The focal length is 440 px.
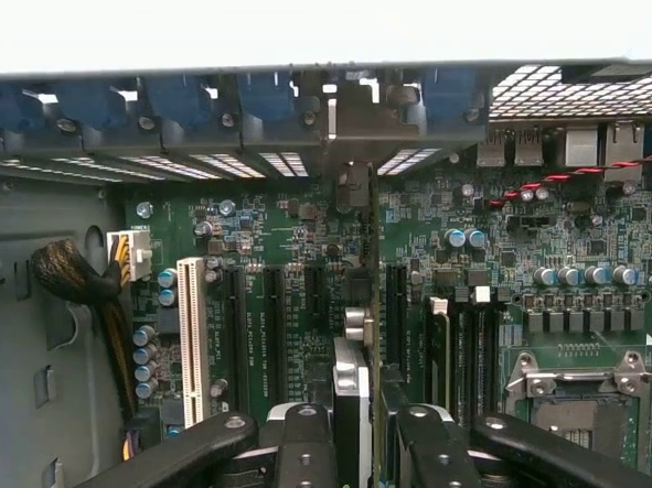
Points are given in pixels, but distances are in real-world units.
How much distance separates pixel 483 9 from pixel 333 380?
11.2cm

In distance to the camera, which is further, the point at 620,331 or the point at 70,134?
the point at 620,331

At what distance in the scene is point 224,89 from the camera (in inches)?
4.09

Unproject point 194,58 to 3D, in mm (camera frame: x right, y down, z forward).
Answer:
(-20, -29, 67)

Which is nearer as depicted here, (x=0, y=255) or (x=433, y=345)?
(x=0, y=255)

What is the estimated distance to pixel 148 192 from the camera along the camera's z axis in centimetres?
21.8

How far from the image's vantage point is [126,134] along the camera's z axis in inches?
4.27

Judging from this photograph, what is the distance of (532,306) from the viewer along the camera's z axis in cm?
22.1

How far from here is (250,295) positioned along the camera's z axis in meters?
0.22

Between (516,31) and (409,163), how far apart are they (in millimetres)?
92

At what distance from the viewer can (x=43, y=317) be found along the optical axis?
16.6 centimetres

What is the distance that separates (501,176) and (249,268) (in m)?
0.14

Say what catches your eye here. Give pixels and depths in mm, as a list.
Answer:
- motherboard (297, 244): 220 mm

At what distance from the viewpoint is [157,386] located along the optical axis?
0.22m

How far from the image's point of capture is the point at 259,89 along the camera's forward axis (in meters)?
0.09

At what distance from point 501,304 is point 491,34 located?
16.2cm

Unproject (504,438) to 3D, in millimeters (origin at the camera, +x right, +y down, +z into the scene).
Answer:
(39, 43, 94)

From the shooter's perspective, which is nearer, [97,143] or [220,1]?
[220,1]
